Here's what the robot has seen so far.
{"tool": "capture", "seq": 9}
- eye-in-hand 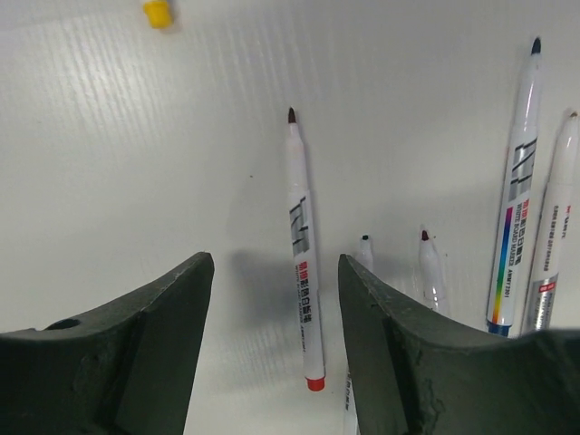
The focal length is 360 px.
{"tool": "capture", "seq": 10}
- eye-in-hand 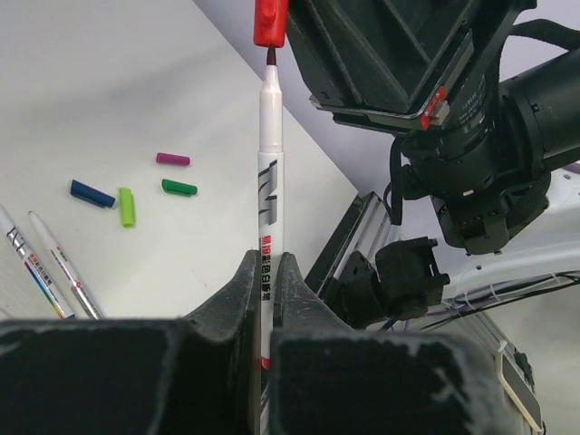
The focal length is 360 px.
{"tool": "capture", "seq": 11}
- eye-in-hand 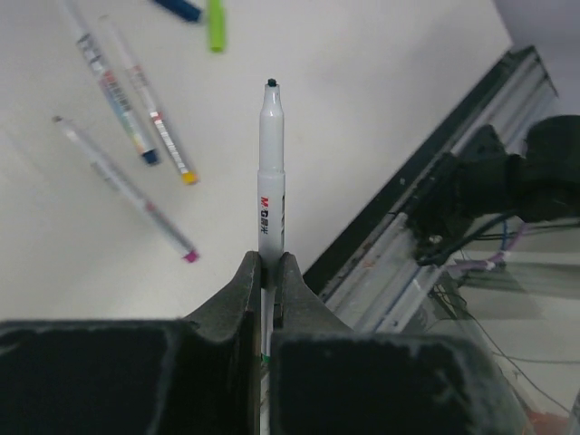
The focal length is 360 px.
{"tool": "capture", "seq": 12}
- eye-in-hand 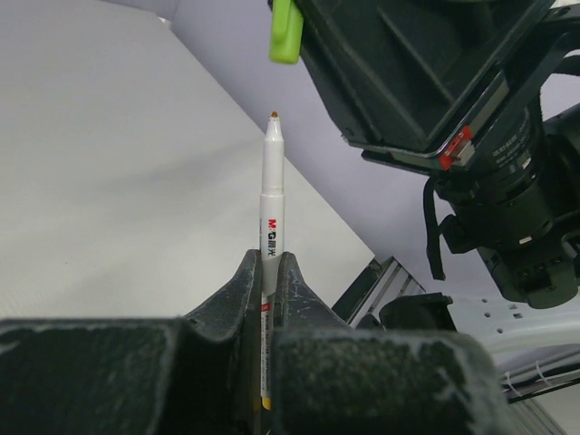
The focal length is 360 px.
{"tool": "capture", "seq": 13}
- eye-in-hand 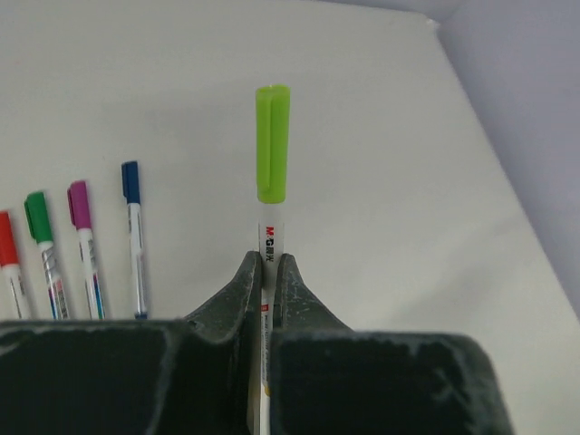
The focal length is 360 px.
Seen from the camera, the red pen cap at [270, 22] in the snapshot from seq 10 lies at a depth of 4.6 inches.
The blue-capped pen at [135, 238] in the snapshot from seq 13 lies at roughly 11.8 inches from the camera.
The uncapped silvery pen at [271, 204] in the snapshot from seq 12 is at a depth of 5.3 inches.
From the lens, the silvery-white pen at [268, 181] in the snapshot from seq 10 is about 5.0 inches away.
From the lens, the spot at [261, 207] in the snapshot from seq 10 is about 5.1 inches away.
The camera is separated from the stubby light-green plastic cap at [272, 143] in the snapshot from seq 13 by 4.6 inches.
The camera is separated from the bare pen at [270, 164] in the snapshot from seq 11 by 4.7 inches.
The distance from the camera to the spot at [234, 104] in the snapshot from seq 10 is 22.6 inches.
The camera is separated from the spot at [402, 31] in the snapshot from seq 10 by 5.6 inches.
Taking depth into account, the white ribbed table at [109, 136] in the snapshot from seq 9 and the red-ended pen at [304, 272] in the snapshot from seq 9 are 4.2 inches apart.
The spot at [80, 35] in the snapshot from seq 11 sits 9.4 inches from the camera.
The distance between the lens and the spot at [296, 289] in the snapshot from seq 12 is 4.0 inches.
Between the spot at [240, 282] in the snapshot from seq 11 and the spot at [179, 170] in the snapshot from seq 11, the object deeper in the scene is the spot at [179, 170] in the snapshot from seq 11.
